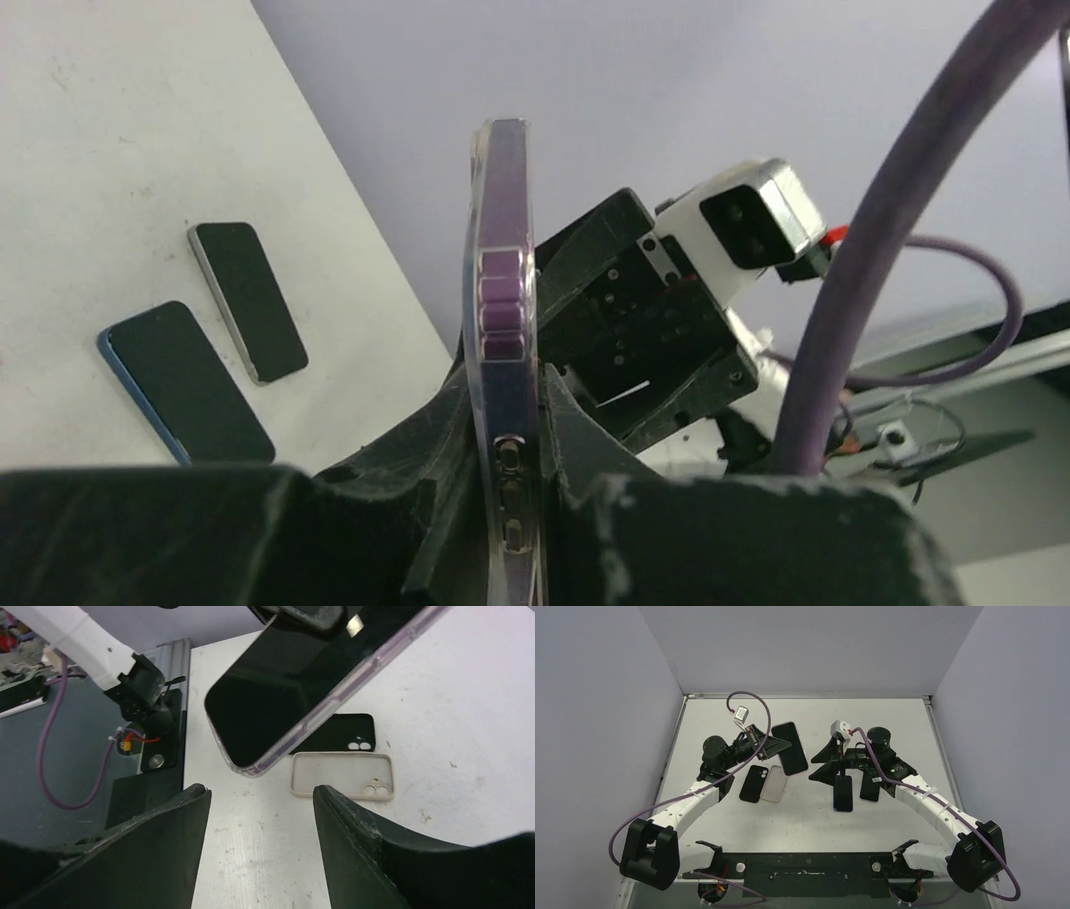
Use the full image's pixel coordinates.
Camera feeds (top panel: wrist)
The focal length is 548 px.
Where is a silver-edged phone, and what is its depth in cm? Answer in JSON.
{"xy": [248, 300], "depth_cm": 47.5}
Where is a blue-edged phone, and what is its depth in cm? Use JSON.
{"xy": [187, 382], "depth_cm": 38.8}
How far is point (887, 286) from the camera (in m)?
0.85
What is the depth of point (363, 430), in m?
0.57
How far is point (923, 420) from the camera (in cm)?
80.3
